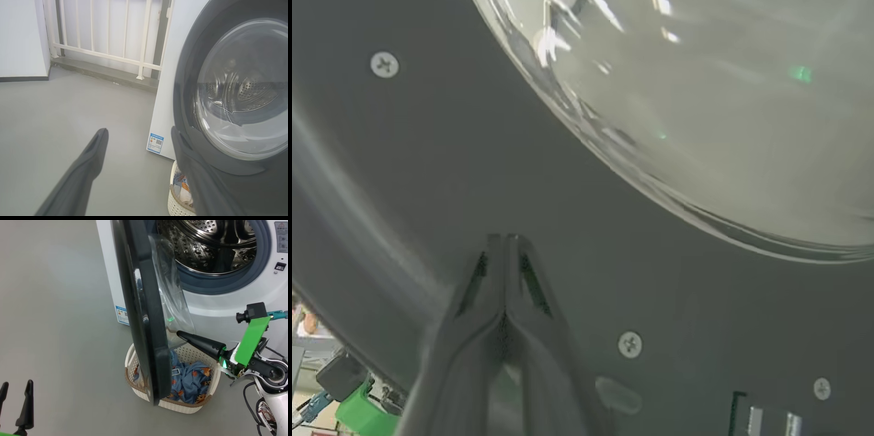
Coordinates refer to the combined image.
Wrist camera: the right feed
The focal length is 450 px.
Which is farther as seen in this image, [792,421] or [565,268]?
[792,421]

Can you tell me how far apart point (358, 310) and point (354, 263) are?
1.1 centimetres

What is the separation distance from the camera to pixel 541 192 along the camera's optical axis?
133 millimetres

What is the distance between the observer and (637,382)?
142 millimetres

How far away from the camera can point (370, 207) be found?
0.111 meters

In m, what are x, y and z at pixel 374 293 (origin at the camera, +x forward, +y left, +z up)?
(0.109, 0.052, -0.020)

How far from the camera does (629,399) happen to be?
14.2 cm

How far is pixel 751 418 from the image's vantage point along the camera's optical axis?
154 mm

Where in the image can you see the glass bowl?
(732, 28)

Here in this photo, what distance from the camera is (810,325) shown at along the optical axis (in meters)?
0.169

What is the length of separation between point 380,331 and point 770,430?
0.122 m

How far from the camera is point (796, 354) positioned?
0.532 feet

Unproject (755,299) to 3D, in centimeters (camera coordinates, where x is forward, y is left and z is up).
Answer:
(16.0, -5.4, -2.6)

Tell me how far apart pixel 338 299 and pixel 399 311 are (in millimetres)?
16

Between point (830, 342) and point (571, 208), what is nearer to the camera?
point (571, 208)

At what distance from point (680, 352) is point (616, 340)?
2.1 cm

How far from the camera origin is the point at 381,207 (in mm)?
112
